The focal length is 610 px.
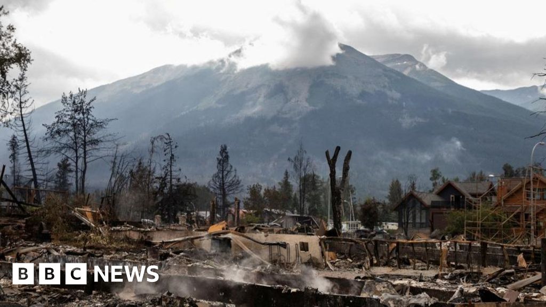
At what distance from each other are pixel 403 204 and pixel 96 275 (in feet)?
194

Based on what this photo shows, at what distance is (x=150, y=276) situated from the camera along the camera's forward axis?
12414 mm

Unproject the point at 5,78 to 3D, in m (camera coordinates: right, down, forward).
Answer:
(-14.50, -4.08, 32.81)

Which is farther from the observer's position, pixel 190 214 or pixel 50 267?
pixel 190 214

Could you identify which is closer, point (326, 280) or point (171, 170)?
point (326, 280)

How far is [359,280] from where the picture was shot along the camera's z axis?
492 inches

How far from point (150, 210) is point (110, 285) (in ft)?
142

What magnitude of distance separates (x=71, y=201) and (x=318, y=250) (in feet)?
69.7

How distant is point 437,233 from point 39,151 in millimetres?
33025

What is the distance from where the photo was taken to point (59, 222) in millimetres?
24406

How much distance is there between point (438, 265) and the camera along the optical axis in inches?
824

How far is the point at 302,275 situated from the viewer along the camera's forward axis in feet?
43.2

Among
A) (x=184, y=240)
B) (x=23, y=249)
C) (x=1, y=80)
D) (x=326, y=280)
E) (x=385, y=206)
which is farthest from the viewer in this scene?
(x=385, y=206)

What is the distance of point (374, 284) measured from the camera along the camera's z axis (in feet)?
39.0

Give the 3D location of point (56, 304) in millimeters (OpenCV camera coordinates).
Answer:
(-4139, 2887, 11578)

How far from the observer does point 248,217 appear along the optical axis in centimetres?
5706

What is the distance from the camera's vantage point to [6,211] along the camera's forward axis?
2988 cm

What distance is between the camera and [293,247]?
19.7 meters

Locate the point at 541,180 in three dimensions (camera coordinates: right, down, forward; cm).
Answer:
(2249, 230, 5078)

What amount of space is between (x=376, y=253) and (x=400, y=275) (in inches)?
101

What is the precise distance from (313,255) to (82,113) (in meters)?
37.0

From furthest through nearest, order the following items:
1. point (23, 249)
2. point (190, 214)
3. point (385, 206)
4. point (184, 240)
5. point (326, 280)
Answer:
point (385, 206) > point (190, 214) > point (184, 240) > point (23, 249) > point (326, 280)

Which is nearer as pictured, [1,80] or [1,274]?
[1,274]
